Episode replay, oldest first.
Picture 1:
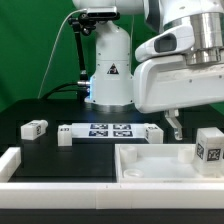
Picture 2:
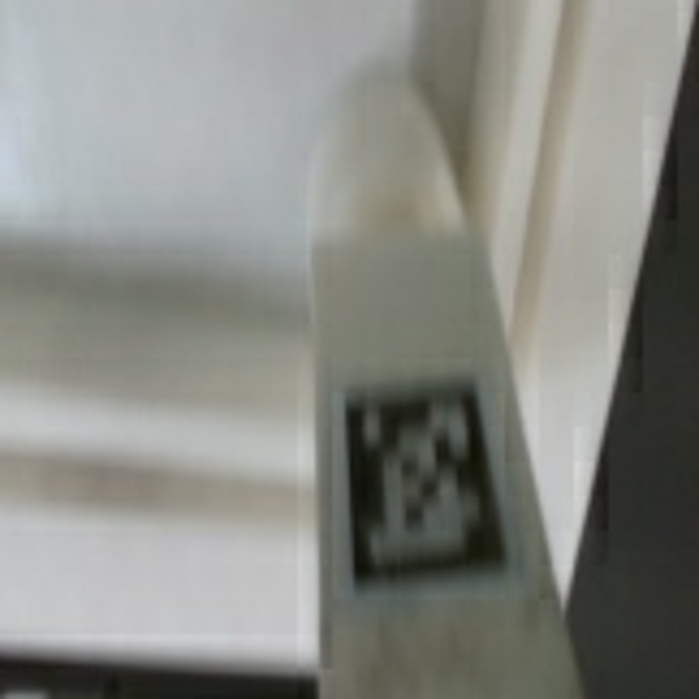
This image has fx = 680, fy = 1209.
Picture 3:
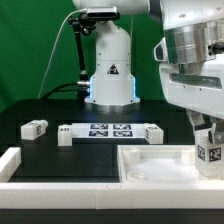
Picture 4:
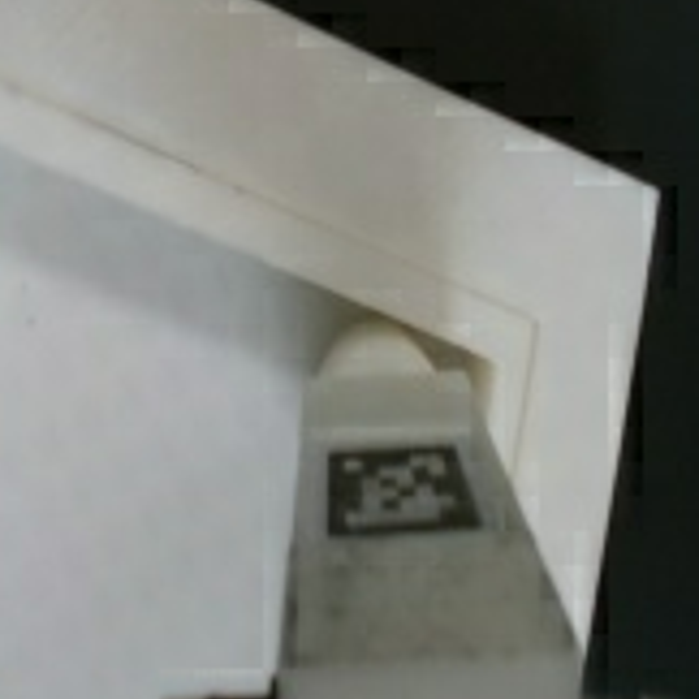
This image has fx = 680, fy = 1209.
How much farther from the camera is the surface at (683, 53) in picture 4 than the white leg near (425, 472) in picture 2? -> 6.9 cm
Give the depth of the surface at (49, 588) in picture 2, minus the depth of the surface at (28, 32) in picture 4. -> 2.6 cm
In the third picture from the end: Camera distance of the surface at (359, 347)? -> approximately 10.4 cm
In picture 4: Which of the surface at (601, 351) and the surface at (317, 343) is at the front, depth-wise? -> the surface at (601, 351)
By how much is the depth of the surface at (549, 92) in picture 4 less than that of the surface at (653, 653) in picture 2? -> 5.3 cm
